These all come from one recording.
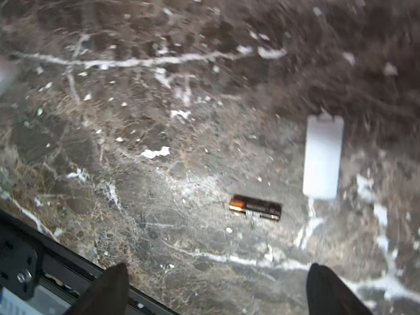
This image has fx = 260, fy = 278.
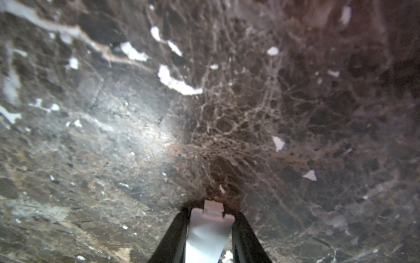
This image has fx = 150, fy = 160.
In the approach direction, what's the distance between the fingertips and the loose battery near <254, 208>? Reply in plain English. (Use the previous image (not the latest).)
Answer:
The loose battery near <254, 208> lies ahead of the gripper tips, along the gripper axis, by 10.9 cm.
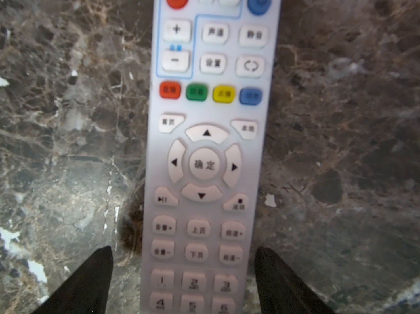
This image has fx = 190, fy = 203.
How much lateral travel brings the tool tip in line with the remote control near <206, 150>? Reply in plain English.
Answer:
Compared with the fingertips, the remote control near <206, 150> sits off to the side by 1.1 cm to the right.
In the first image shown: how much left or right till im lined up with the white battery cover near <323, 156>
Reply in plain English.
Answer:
The side offset from the fingertips to the white battery cover near <323, 156> works out to 8.4 cm to the right.
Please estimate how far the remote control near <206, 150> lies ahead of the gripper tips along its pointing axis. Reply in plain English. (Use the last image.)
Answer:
Along where the gripper points, the separation between its tips and the remote control near <206, 150> is 0.7 cm.
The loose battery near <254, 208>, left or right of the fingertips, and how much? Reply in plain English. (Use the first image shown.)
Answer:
The left/right gap between the gripper fingers and the loose battery near <254, 208> measures 3.6 cm to the right.
